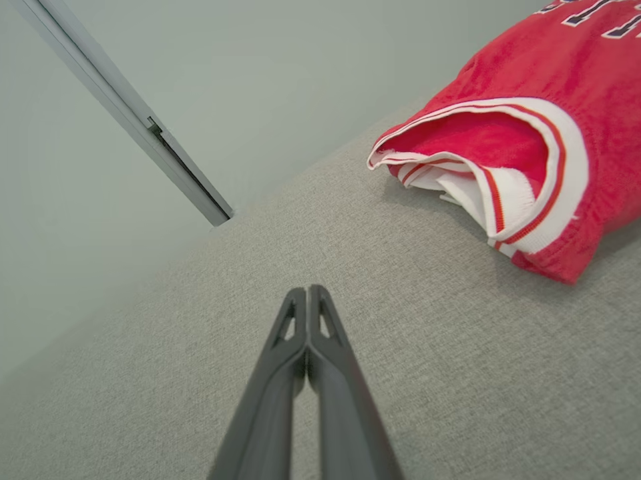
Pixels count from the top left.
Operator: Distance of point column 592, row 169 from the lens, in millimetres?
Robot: 158 millimetres
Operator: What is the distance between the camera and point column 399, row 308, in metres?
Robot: 0.197 metres
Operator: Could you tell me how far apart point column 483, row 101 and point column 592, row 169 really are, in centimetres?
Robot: 8.5 centimetres
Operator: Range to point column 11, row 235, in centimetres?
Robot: 68.7 centimetres
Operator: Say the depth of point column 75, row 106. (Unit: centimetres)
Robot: 61.9 centimetres
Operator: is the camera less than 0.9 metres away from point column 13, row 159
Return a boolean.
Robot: true
